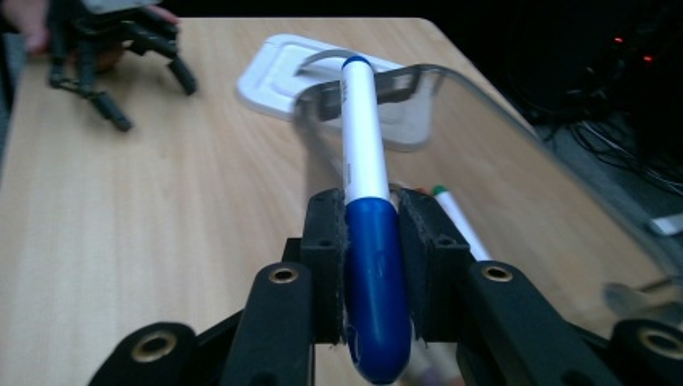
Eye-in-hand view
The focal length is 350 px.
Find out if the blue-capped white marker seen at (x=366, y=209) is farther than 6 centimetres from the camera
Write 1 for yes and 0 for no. 1
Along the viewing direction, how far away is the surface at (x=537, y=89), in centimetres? Somewhere near 156.5 centimetres.
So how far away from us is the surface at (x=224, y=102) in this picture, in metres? 0.409 metres.
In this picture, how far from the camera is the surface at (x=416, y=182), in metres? About 0.384 metres from the camera.
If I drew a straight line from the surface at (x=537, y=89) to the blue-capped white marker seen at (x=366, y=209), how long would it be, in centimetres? About 176.9 centimetres apart.
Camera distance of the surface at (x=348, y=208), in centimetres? The surface at (x=348, y=208) sits about 10.8 centimetres away.
